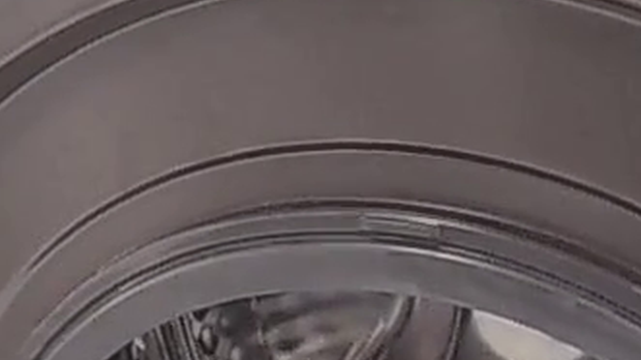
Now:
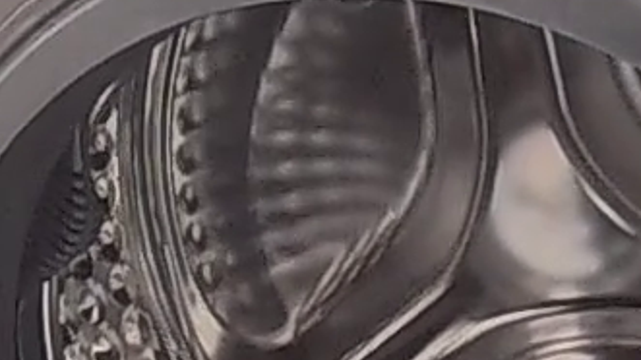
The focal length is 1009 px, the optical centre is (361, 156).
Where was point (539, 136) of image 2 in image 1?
hidden
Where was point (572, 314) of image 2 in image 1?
out of view
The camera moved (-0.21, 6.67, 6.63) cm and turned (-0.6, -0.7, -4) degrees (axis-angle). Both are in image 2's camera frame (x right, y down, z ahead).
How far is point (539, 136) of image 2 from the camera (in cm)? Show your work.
Same point in image 1: hidden, so can't triangulate
Depth ≈ 49.1 cm
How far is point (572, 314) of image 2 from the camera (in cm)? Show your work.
Same point in image 1: out of view, so can't triangulate
Depth ≈ 50.9 cm
